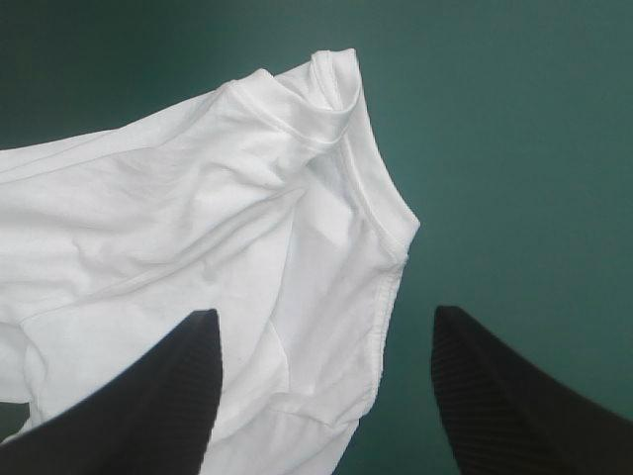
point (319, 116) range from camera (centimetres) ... 33.4
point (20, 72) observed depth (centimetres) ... 36.1
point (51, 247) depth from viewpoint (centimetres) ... 34.0
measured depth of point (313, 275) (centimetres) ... 32.4
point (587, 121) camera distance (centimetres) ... 32.3
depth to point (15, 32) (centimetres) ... 36.7
